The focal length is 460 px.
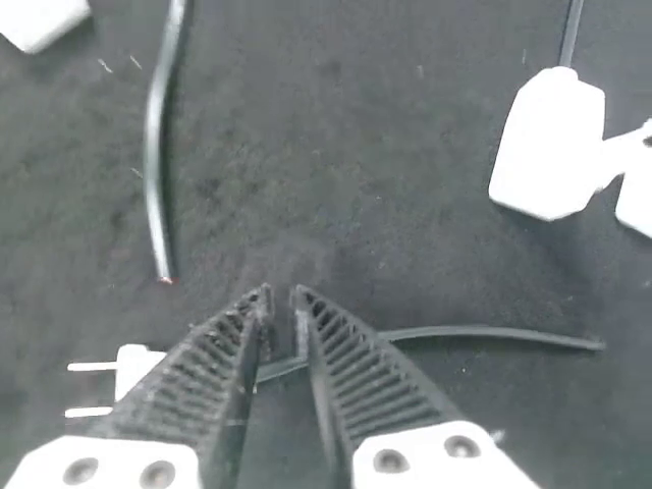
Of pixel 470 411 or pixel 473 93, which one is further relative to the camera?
pixel 473 93

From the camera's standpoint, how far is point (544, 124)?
0.509ft

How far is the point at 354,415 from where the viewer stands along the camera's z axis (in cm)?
8.6

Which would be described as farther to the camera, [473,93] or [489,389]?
[473,93]

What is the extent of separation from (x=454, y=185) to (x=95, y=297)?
0.13 m

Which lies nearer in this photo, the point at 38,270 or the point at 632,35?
the point at 38,270

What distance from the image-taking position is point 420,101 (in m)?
0.18

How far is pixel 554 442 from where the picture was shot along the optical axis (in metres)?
0.16

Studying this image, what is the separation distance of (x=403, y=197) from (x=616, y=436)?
0.11 metres

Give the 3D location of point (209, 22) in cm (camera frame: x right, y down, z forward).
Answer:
(-4.1, -8.0, 17.2)

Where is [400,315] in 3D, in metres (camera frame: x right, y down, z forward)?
(0.028, 0.027, 0.160)

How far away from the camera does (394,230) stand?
16.6cm

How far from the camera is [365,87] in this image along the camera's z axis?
0.576 ft

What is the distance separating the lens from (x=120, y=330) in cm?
14.8

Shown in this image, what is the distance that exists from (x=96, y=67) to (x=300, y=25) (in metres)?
0.07

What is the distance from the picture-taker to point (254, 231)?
160mm

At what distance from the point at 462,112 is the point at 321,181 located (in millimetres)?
62
